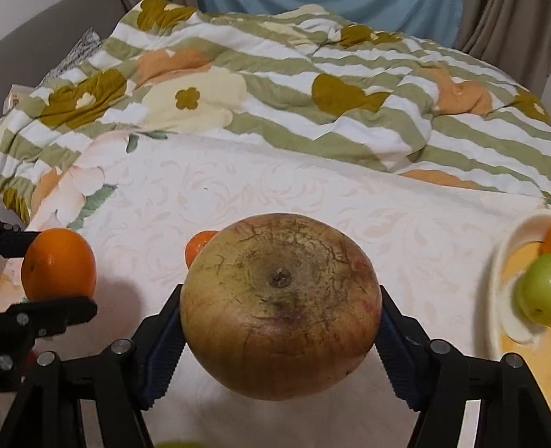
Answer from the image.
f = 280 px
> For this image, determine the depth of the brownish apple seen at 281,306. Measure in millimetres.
Around 76 mm
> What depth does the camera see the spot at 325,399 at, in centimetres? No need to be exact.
Around 15 cm
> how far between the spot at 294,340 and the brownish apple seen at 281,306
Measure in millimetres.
Around 10 mm
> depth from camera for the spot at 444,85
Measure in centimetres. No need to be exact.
Around 57 cm
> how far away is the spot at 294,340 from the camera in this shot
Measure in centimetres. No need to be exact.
Around 7 cm
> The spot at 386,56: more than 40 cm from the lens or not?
Yes
